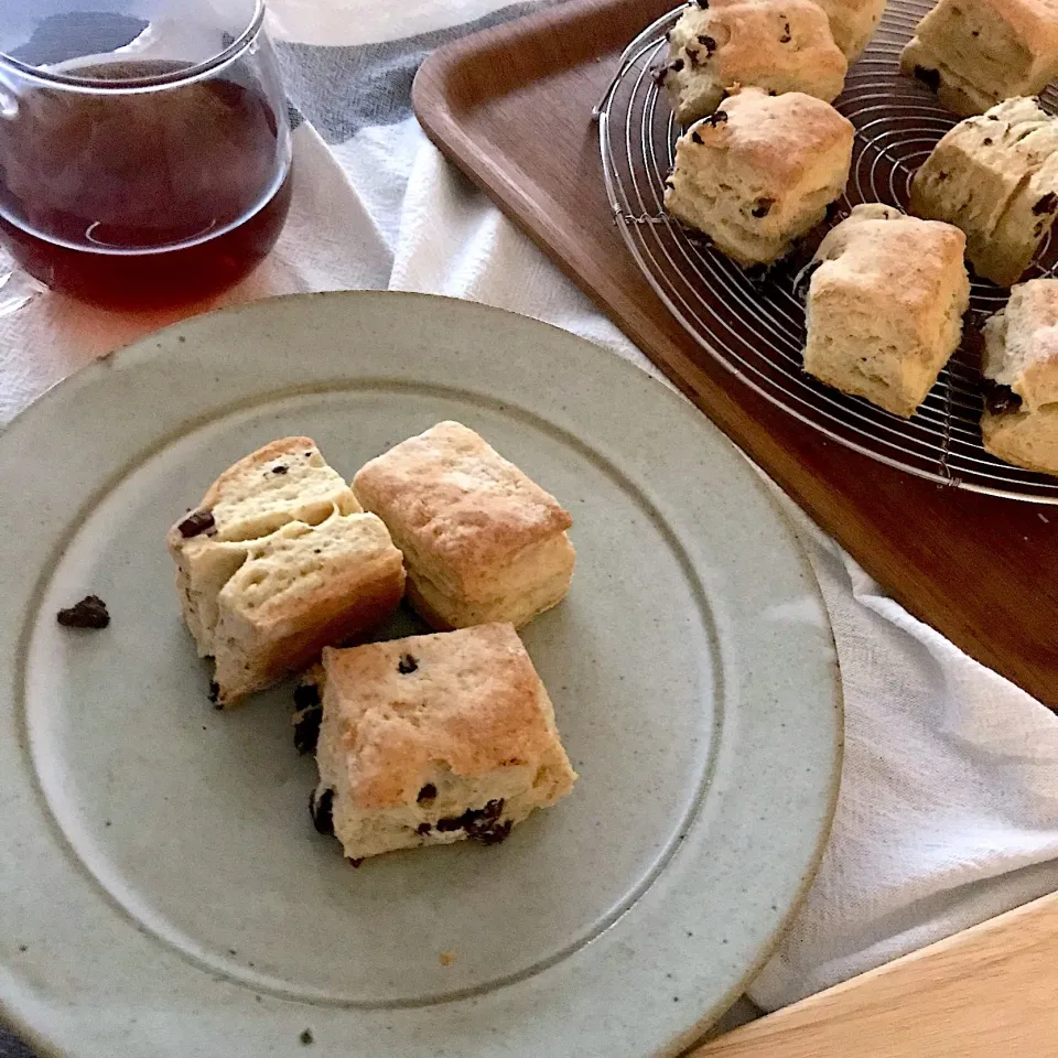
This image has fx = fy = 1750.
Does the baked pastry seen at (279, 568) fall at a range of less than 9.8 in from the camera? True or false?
False.
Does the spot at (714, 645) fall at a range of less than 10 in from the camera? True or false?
False.
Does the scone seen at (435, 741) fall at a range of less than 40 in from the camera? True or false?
True.
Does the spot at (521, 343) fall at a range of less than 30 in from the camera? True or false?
True.
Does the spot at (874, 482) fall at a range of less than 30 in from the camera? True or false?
True.
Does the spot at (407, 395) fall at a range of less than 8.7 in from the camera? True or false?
False.
